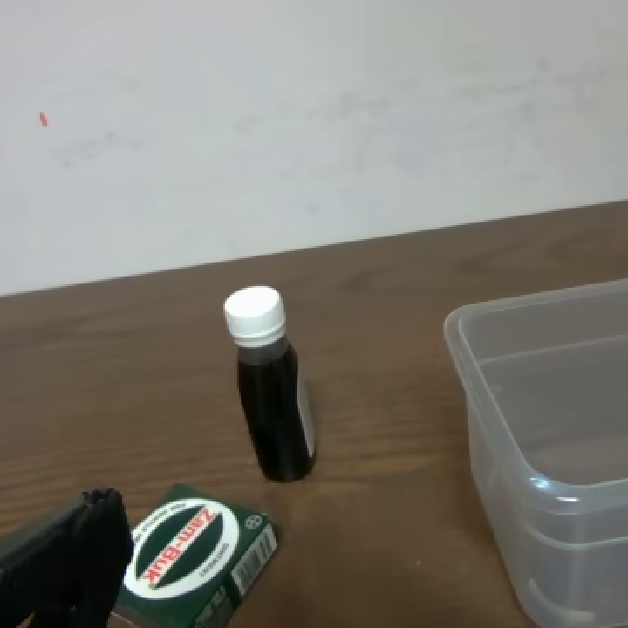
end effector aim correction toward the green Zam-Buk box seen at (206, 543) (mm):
left by 86; down by 152
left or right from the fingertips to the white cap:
left
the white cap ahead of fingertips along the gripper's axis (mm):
199
